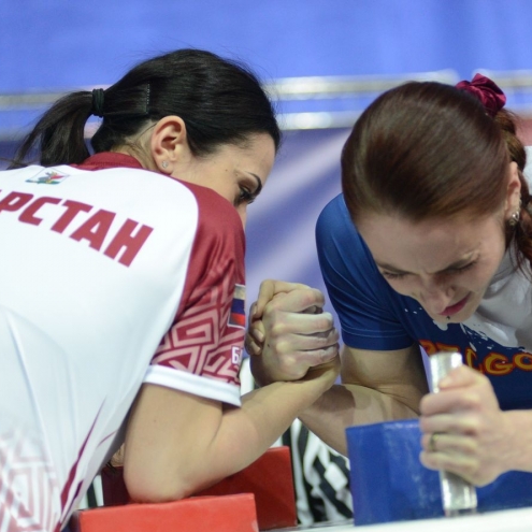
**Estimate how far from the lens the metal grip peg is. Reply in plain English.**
About 1.52m.

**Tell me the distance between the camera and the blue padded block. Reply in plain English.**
Somewhere near 1.57m.

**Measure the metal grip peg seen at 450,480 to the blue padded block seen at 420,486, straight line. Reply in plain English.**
Around 0.06m, point to point.

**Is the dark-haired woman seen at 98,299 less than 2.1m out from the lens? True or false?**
True.

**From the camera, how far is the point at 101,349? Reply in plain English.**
The camera is 1.64m from the point at 101,349.

